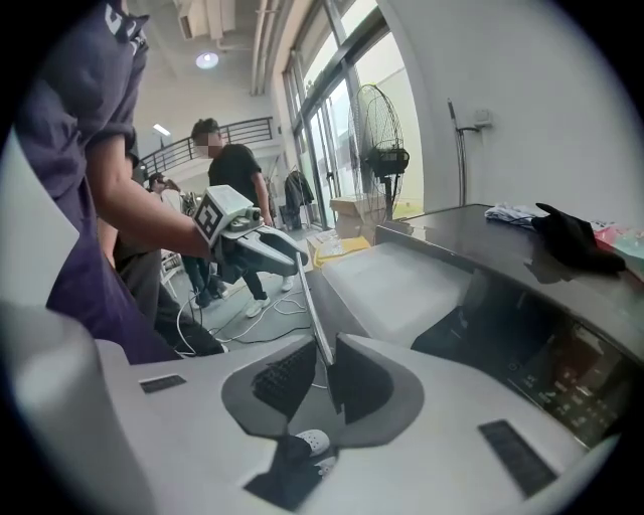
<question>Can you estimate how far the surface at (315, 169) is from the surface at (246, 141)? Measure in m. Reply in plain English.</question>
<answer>The estimated distance from the surface at (315, 169) to the surface at (246, 141) is 2.9 m.</answer>
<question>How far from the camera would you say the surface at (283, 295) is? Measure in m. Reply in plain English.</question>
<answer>In camera coordinates, the surface at (283, 295) has a depth of 1.6 m.</answer>
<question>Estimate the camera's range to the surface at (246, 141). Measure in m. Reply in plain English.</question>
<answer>The surface at (246, 141) is at a depth of 3.8 m.</answer>
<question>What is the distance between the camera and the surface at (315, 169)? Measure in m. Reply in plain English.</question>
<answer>Relative to the camera, the surface at (315, 169) sits at a depth of 3.0 m.</answer>
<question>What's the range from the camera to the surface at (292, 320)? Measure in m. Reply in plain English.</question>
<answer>By my estimate, the surface at (292, 320) is 1.3 m from the camera.</answer>
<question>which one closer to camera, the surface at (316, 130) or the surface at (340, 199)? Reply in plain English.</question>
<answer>The surface at (316, 130) and the surface at (340, 199) differ in depth, and the closer of them is the surface at (340, 199).</answer>
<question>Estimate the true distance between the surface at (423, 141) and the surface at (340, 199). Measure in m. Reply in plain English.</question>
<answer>A string stretched from the surface at (423, 141) to the surface at (340, 199) would measure 0.9 m.</answer>
